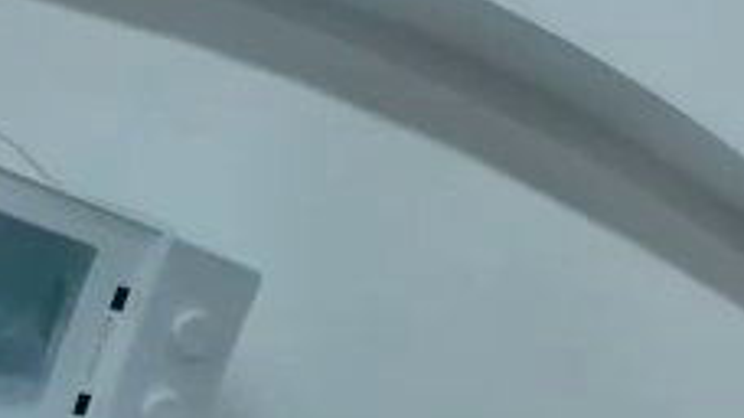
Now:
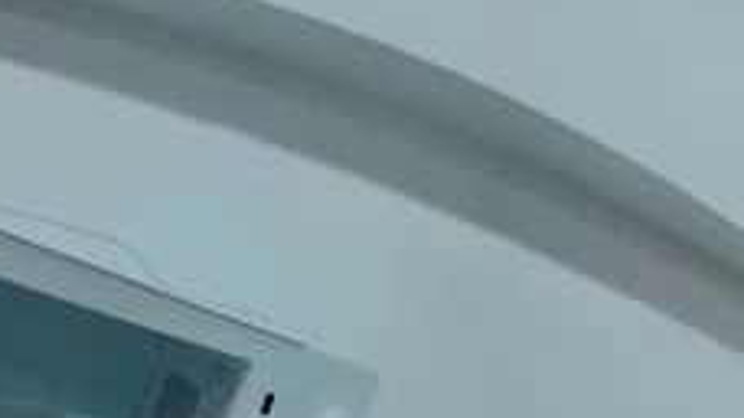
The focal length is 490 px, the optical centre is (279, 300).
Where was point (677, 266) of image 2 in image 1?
[674, 200]
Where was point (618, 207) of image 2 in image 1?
[606, 128]
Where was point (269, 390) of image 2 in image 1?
[121, 282]
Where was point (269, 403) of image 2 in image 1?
[121, 297]
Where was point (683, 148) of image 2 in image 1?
[679, 57]
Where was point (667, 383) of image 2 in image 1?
[656, 333]
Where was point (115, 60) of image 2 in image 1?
out of view
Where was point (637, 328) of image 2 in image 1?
[624, 266]
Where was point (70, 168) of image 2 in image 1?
[4, 80]
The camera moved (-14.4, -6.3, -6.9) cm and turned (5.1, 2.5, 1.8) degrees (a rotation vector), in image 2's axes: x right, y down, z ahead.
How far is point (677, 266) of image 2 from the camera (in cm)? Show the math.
In image 1: (674, 200)
Lens distortion: too large to triangulate
Estimated depth ≈ 84.3 cm
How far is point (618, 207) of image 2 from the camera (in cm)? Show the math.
In image 1: (606, 128)
Lens distortion: too large to triangulate
Estimated depth ≈ 84.2 cm
